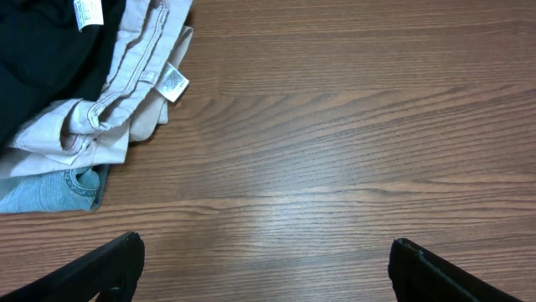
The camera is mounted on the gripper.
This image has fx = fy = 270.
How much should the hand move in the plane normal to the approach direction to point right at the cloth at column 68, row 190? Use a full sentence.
Move the gripper 18.9 cm to the left and 7.2 cm down.

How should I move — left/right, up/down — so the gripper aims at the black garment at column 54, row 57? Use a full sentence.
Before approaching the black garment at column 54, row 57, the arm must first move 18.7 cm to the left and 4.2 cm up.

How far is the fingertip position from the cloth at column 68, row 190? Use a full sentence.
The straight-line distance between the gripper tips and the cloth at column 68, row 190 is 24.6 cm.

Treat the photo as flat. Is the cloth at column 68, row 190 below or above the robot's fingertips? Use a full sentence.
The cloth at column 68, row 190 appears above the robot's fingertips in the photo.

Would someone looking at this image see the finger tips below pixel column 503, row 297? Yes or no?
No.

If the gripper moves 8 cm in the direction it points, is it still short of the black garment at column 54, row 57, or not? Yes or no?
yes

